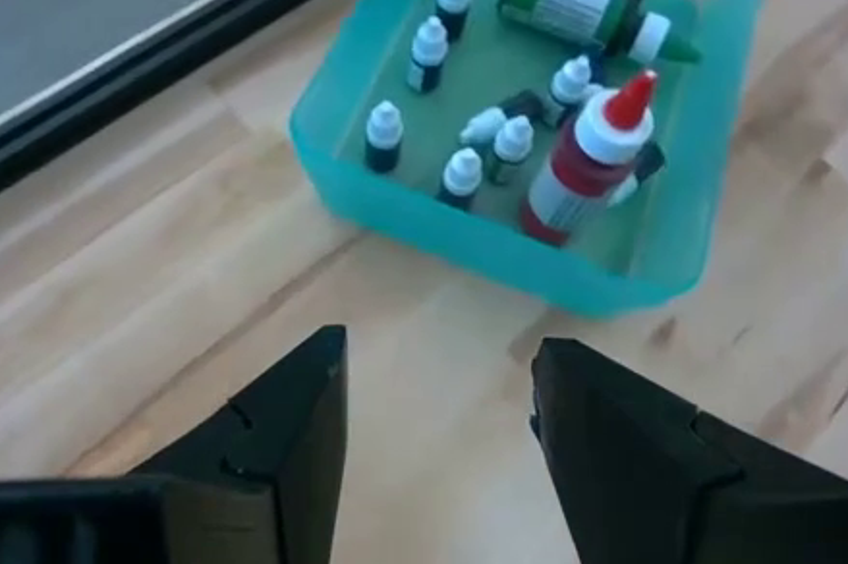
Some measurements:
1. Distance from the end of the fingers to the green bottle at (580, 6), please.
about 300 millimeters
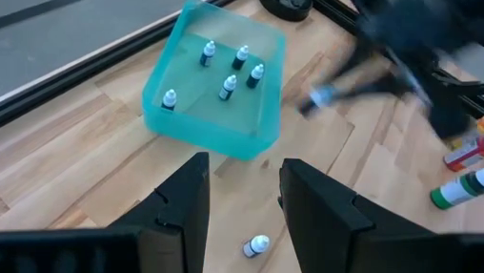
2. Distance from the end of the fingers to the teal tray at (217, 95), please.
about 353 millimeters
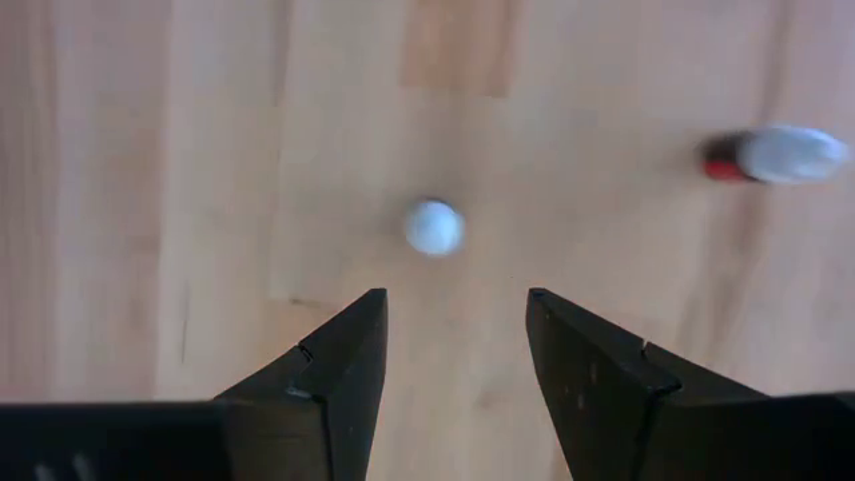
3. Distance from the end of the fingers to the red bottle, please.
about 114 millimeters
